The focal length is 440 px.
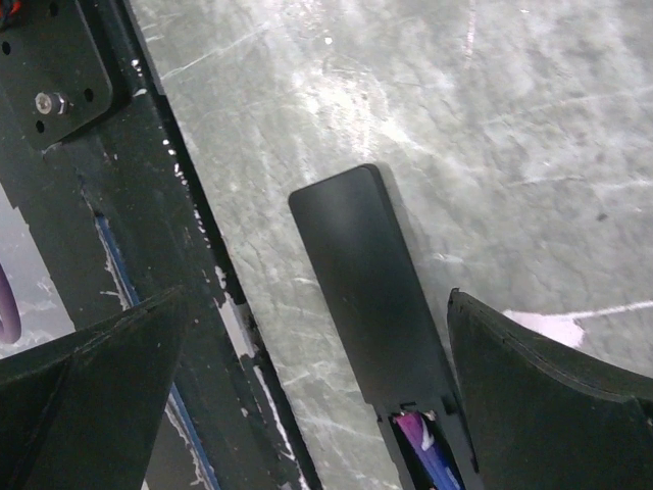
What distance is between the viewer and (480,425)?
11.4 cm

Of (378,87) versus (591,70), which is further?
(378,87)

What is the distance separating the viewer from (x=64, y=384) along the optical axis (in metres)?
0.083

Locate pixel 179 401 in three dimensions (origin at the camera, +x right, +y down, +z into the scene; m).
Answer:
(-0.082, 0.087, 0.247)

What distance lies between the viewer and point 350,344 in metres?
0.181

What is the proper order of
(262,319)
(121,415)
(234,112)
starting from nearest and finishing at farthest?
(121,415) → (234,112) → (262,319)

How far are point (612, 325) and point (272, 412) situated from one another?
0.157 meters

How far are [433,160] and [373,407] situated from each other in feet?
0.350

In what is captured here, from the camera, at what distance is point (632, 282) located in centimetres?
14.6

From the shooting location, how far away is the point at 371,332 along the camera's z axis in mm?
176

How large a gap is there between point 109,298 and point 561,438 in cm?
23.1

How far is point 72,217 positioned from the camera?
0.782 feet

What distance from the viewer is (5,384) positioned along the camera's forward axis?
70 mm

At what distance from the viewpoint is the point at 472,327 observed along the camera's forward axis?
0.119 meters

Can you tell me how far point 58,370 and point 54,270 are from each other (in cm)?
20.5

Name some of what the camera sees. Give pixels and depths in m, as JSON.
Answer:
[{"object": "remote control", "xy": [365, 276], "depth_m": 0.171}]

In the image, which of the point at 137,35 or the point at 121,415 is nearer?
the point at 121,415

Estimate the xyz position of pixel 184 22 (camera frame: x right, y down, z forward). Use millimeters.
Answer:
(-61, -94, 187)
